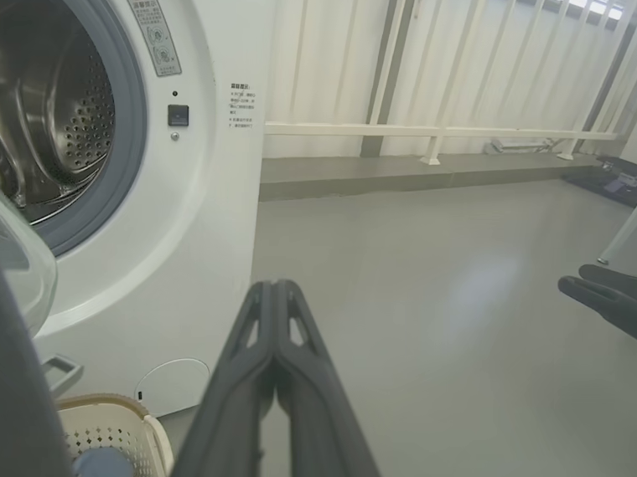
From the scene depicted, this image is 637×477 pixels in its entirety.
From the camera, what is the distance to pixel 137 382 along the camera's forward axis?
0.533 metres

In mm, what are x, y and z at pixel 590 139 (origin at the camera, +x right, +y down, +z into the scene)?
(1400, -514, 2221)

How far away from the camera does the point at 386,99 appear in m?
1.552

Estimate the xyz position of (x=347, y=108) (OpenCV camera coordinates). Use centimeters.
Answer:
(10.6, -47.9, 153.1)

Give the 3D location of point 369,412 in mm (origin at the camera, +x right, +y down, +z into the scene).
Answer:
(80, 281, 695)

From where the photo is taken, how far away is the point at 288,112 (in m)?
1.425

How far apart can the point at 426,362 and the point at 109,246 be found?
618 mm

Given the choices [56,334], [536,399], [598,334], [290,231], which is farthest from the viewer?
[290,231]

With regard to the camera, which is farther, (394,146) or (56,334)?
(394,146)

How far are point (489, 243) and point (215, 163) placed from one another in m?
1.077

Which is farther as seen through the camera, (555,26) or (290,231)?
(555,26)

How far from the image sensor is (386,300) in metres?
0.986

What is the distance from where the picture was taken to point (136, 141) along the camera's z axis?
1.344 feet

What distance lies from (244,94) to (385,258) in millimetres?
801

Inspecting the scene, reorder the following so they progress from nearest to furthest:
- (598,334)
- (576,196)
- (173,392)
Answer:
(173,392)
(598,334)
(576,196)

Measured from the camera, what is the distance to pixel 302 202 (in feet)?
4.667

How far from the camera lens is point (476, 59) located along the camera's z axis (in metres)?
1.605

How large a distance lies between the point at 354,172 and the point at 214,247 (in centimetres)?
112.6

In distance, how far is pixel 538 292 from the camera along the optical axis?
111.4 centimetres

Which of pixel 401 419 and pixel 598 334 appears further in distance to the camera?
pixel 598 334

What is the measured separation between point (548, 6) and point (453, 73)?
1.676 ft

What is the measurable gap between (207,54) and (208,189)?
0.143 m

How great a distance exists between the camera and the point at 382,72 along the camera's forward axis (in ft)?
4.930
